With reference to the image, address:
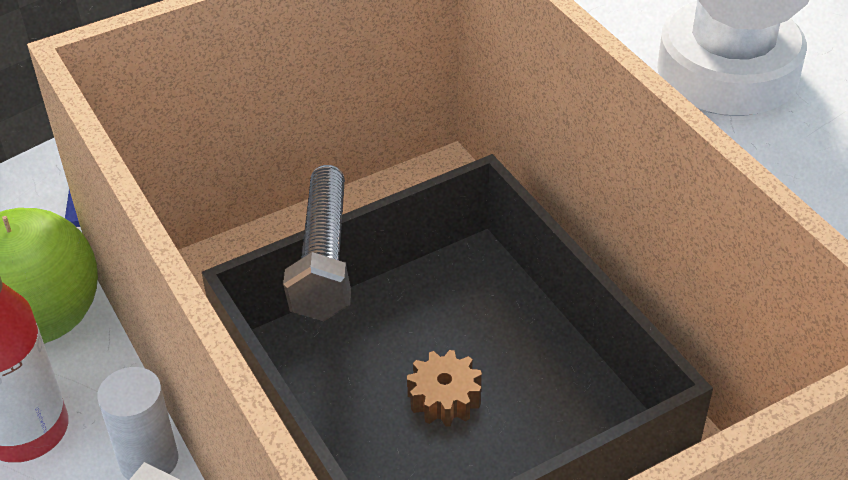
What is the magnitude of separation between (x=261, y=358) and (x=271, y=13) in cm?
19.4

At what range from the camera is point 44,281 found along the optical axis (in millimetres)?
692

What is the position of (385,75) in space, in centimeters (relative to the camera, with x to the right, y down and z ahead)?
(-2.3, -10.0, 78.2)

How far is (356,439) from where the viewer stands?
26.76 inches

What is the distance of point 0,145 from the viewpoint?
1.16 metres

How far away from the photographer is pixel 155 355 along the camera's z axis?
0.66m

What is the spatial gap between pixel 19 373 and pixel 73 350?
0.10 metres

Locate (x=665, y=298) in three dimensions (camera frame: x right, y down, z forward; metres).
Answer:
(0.128, 0.031, 0.683)

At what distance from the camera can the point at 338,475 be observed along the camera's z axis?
1.967ft

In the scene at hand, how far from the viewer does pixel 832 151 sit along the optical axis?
33.18 inches

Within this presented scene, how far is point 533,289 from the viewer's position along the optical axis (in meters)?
0.75

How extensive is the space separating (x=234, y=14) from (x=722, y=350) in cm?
31.3

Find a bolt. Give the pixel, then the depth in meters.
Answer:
[319, 263], 0.645 meters

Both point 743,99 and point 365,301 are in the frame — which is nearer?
point 365,301

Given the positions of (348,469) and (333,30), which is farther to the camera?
(333,30)

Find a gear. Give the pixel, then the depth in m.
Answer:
[444, 388], 0.683 m

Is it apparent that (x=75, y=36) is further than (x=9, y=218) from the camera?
No

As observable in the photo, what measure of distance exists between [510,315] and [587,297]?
5.5 cm

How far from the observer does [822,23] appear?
0.94m
